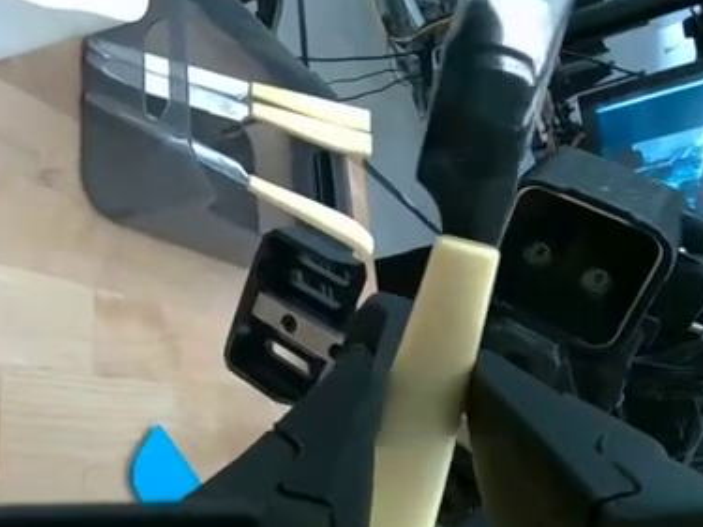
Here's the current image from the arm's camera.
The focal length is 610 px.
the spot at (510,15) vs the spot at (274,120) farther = the spot at (274,120)
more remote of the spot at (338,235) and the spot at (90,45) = the spot at (338,235)
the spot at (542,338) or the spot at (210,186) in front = the spot at (542,338)
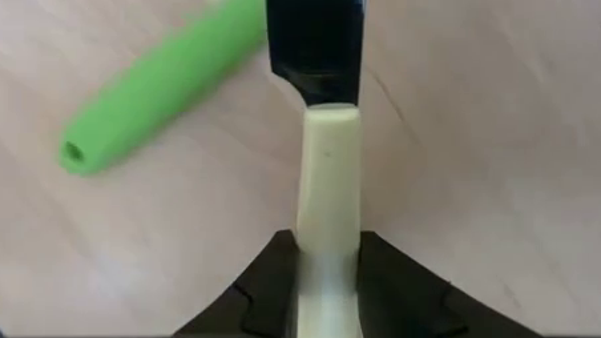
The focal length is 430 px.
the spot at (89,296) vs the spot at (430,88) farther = the spot at (89,296)
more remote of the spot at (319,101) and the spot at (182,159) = the spot at (182,159)
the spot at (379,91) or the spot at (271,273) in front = the spot at (271,273)
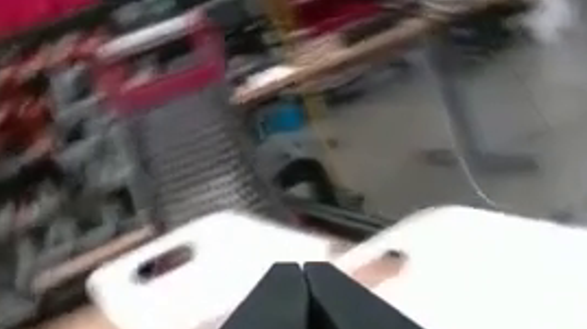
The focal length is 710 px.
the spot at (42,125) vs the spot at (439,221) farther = the spot at (42,125)
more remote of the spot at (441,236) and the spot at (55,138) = the spot at (55,138)
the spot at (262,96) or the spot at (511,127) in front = the spot at (262,96)
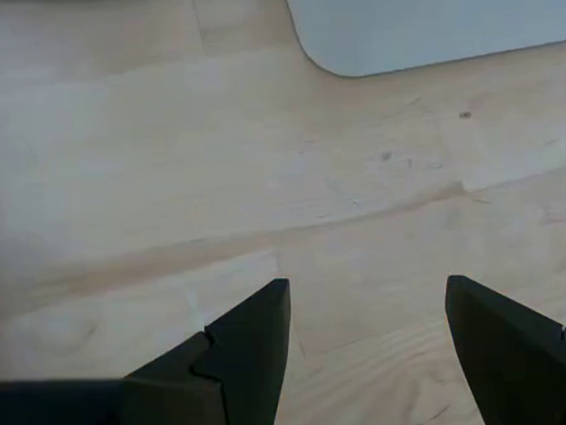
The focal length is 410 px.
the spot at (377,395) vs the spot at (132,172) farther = the spot at (132,172)
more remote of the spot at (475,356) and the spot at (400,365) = the spot at (400,365)
